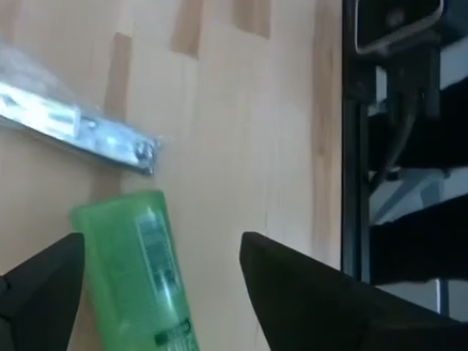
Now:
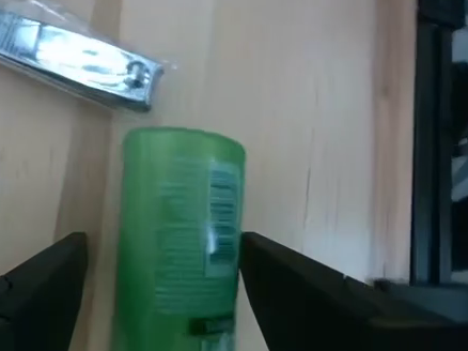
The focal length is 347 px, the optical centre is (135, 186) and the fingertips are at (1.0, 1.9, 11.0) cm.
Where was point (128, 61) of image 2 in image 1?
[138, 141]
